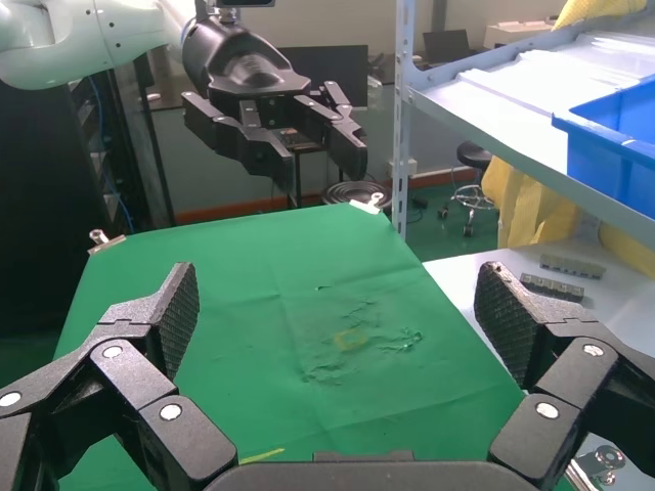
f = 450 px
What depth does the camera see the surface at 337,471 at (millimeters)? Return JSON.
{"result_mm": 65}
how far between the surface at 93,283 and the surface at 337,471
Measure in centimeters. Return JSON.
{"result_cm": 78.2}
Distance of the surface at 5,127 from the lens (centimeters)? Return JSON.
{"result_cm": 139.3}
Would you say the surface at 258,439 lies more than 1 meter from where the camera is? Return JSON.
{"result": false}
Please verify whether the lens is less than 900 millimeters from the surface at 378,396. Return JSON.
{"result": true}
